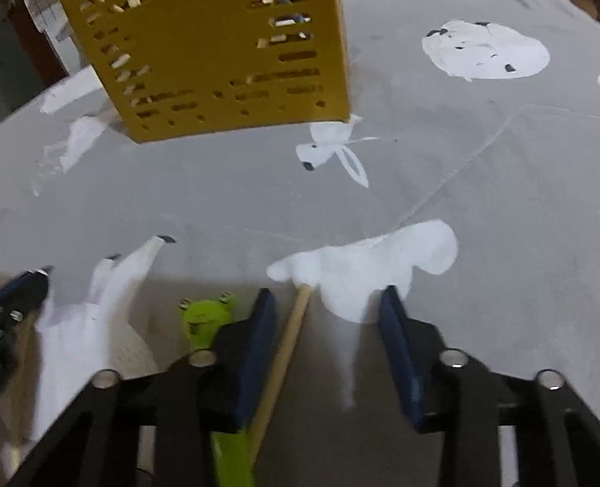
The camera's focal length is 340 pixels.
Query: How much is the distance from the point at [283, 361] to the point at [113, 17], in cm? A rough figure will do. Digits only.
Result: 19
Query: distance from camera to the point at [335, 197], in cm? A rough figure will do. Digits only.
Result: 15
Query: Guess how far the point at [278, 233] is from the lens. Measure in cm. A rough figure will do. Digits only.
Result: 15
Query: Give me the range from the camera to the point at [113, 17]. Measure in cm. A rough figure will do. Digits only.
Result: 13
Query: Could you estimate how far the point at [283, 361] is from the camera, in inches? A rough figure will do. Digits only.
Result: 5
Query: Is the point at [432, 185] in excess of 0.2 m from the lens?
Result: no
